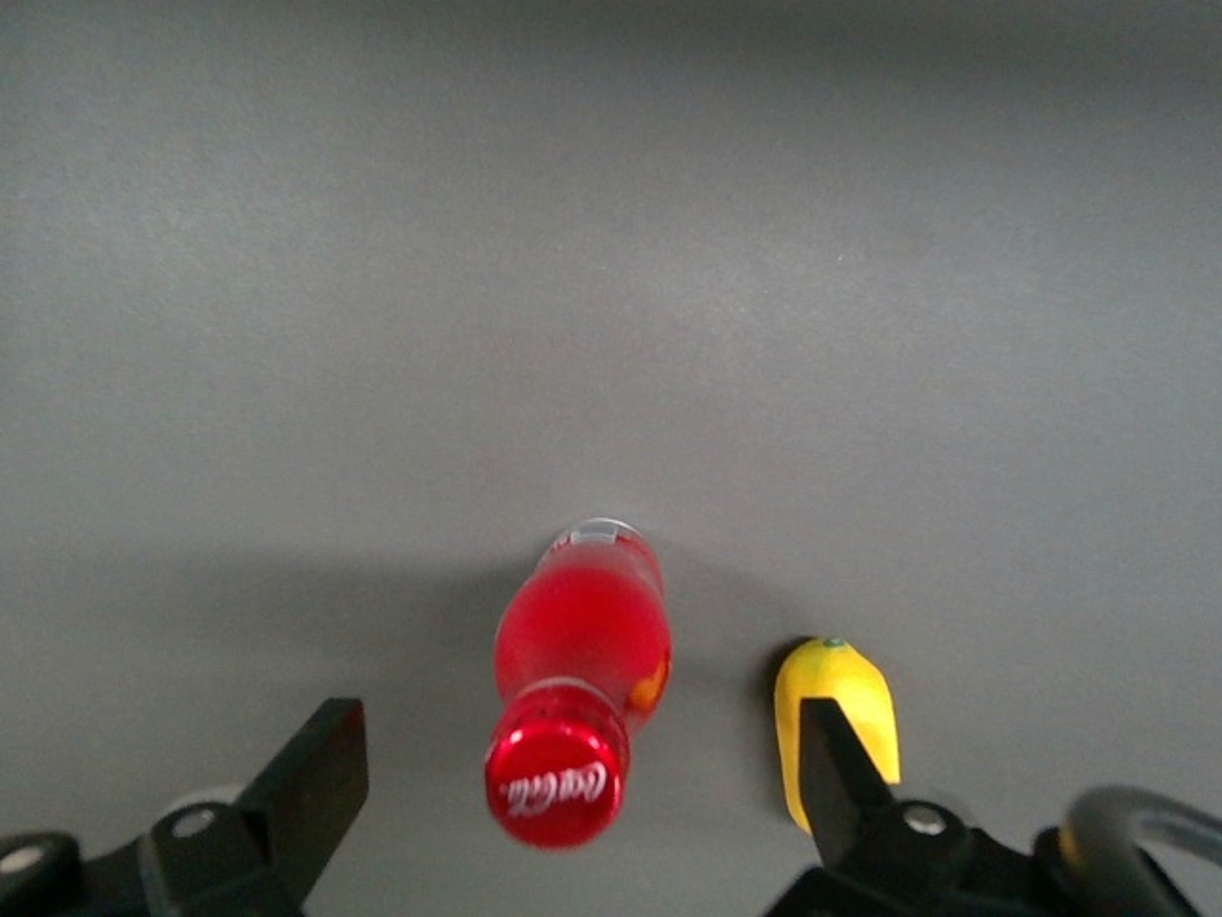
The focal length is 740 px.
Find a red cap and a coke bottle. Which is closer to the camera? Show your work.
Red cap: at (558, 755), depth ≈ 13.5 cm
Coke bottle: at (583, 635), depth ≈ 18.0 cm
Comparison: 13.5 < 18.0
Answer: red cap
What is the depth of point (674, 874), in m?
0.328
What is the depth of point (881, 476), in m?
0.318
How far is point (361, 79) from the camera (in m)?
0.310
